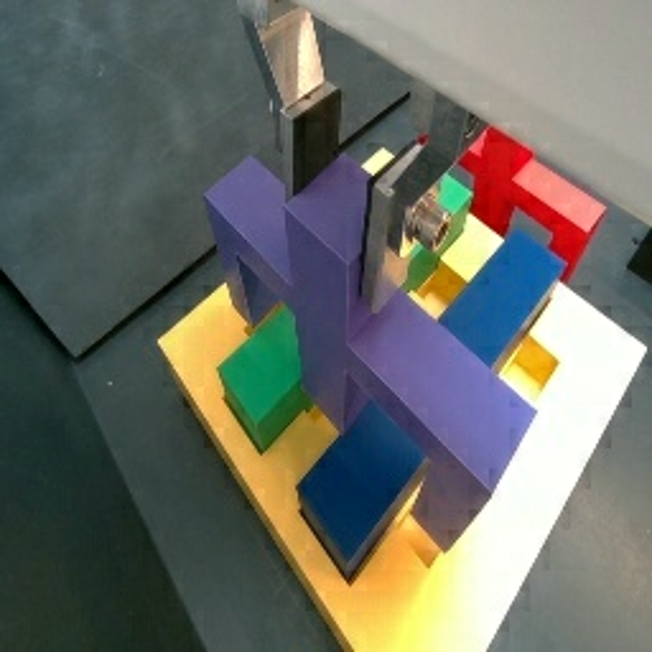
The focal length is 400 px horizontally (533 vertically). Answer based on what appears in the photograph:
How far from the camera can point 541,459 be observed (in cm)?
22.4

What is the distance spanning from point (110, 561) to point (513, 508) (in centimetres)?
22.0

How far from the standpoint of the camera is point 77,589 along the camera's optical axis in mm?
183

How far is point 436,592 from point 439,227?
0.149m

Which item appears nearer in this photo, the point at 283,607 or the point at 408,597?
the point at 408,597

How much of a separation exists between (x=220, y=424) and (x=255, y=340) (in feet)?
0.150

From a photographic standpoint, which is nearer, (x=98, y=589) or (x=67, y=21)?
(x=98, y=589)

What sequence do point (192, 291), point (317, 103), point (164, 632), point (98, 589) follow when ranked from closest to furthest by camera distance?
point (317, 103) < point (98, 589) < point (164, 632) < point (192, 291)

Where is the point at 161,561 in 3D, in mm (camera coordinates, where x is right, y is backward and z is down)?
(-102, -257, 114)

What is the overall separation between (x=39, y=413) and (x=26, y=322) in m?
0.091

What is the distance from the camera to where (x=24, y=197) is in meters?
0.303

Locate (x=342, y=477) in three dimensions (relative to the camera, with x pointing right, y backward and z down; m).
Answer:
(0.012, -0.194, 0.054)

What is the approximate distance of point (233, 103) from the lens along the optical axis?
1.235 feet

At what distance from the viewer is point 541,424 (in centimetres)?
23.4

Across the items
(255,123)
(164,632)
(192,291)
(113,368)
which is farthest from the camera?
(255,123)

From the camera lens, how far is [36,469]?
21.0 cm

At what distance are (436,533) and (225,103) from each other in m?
0.331

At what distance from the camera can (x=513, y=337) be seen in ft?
0.754

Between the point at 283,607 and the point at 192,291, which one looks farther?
the point at 192,291

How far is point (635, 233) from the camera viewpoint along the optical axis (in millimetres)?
372

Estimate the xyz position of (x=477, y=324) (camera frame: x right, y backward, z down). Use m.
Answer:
(0.094, -0.235, -0.002)

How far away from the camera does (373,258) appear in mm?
124

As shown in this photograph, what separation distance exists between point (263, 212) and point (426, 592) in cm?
16.0
